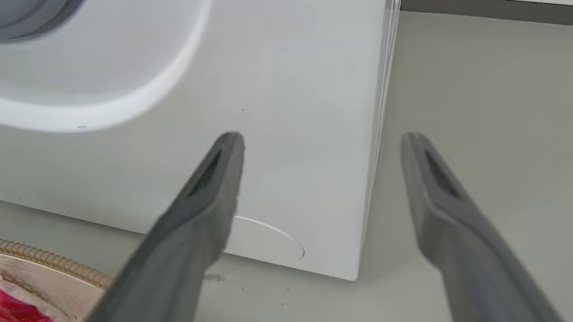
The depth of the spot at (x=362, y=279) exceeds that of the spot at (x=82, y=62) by 186 mm.
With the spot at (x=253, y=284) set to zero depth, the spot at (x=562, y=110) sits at 102 mm.
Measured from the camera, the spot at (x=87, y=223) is 549 mm away.
